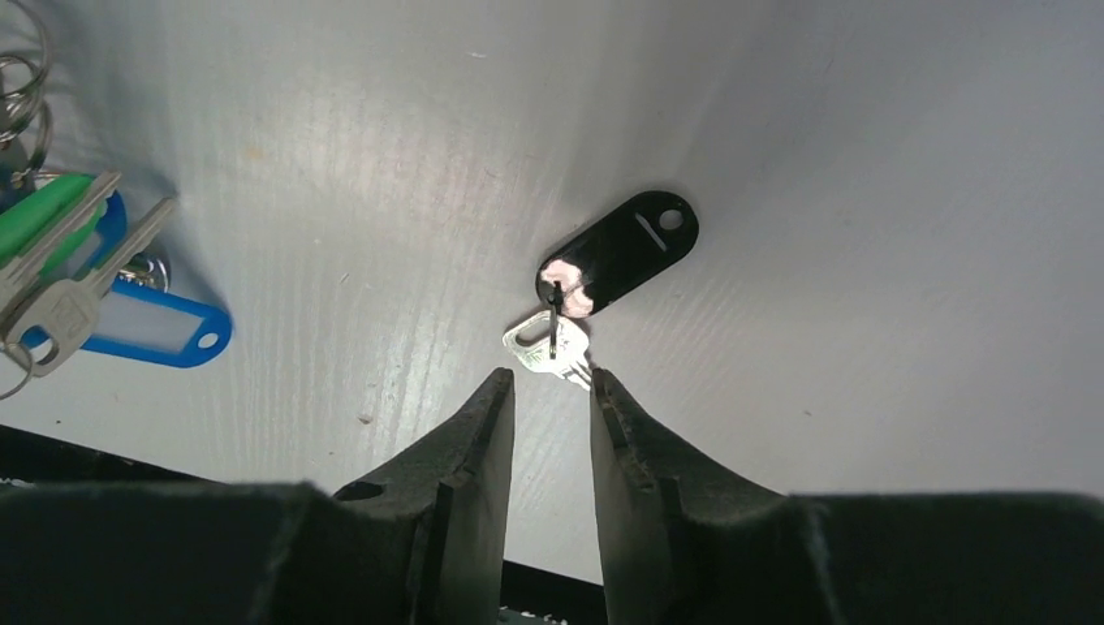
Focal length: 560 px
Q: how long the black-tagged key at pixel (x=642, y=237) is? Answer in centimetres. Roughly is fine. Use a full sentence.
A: A ruler laid along the black-tagged key at pixel (x=642, y=237) would read about 5cm.
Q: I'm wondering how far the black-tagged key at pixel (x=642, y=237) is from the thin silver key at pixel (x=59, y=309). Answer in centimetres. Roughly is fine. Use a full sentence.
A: The real-world distance between the thin silver key at pixel (x=59, y=309) and the black-tagged key at pixel (x=642, y=237) is approximately 14cm.
